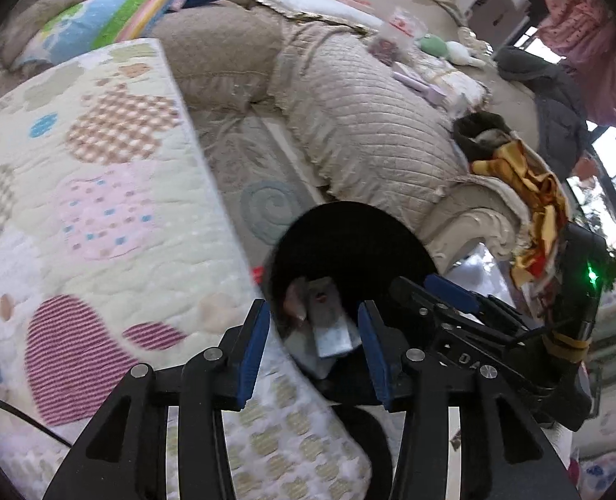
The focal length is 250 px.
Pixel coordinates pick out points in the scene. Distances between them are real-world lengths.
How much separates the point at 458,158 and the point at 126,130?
76.1 centimetres

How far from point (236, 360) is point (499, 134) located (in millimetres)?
799

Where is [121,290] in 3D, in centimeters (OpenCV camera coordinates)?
(-12.1, 2.7, 13.1)

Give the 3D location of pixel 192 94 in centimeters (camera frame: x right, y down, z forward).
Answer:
(-45.0, -59.6, 77.1)

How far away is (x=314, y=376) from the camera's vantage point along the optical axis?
1.128ft

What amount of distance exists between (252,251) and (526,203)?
743mm

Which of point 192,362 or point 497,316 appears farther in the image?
point 497,316

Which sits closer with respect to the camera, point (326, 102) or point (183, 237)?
point (183, 237)

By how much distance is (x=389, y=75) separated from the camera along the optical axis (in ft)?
2.241

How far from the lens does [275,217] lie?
79.3 centimetres

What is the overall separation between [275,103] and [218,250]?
3.282ft

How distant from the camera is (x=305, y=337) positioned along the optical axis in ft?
1.161

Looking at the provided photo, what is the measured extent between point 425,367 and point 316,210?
186 millimetres

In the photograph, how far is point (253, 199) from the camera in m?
0.792

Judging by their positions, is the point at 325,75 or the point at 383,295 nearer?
the point at 383,295

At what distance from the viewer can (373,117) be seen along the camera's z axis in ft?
2.047

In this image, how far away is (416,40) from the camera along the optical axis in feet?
2.428

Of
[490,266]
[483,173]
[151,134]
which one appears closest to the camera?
[151,134]

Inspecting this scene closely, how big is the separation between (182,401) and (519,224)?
0.599 metres

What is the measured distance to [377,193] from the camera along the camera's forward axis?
2.196ft

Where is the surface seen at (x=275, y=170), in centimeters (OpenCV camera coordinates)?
(-11.6, -28.5, 87.8)

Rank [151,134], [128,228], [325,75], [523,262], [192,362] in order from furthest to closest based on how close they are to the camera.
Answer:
1. [325,75]
2. [523,262]
3. [151,134]
4. [128,228]
5. [192,362]

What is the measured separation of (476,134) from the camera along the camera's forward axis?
586 mm
